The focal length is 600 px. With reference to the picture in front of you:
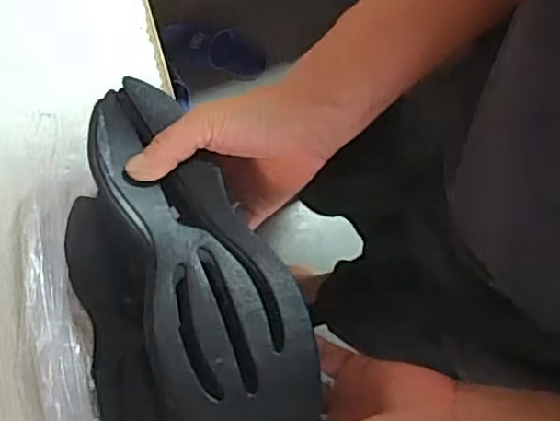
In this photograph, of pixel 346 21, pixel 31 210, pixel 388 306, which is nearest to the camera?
pixel 346 21

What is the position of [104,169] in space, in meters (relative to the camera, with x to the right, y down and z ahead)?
(-0.124, -0.029, 0.414)

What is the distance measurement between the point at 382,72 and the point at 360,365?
19.9 centimetres

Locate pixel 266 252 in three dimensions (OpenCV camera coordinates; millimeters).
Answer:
(-12, 28, 421)

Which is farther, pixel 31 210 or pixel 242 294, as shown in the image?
pixel 31 210

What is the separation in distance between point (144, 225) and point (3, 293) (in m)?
0.231

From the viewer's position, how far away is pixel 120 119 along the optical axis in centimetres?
42.8

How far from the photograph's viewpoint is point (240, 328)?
40.8 centimetres

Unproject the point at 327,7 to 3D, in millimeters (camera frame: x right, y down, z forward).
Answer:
(120, -529, 1600)

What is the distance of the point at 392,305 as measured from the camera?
2.120 ft

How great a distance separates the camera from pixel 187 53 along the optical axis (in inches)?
53.91

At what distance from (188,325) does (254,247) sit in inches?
2.68

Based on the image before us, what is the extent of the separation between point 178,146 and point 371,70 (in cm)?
13.4

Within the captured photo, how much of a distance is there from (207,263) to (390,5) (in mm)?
203

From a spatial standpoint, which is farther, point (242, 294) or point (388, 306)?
point (388, 306)

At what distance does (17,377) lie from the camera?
1.769ft

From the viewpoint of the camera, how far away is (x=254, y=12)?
154.7 centimetres

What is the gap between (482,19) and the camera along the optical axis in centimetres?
39.8

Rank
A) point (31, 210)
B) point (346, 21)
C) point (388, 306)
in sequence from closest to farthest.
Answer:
point (346, 21)
point (31, 210)
point (388, 306)

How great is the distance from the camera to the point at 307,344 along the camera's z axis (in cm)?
41.3

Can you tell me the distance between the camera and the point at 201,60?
137.9 centimetres

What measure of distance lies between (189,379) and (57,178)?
269 mm

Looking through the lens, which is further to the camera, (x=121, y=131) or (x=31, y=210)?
(x=31, y=210)
